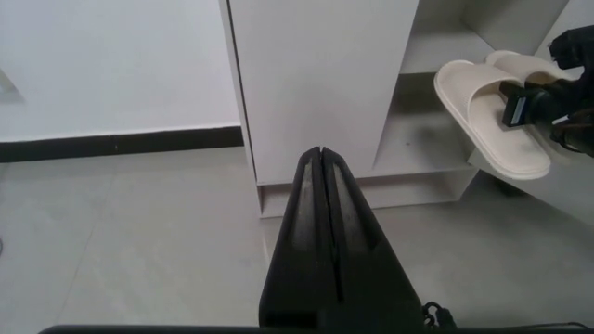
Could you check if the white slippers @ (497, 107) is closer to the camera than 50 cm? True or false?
true

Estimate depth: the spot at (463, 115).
32.2 cm

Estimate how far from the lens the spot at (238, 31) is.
30.9 cm

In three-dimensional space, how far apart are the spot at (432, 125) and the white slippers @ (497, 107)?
27.9 cm

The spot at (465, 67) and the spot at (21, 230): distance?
79.4 cm

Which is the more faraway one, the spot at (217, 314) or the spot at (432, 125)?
the spot at (432, 125)

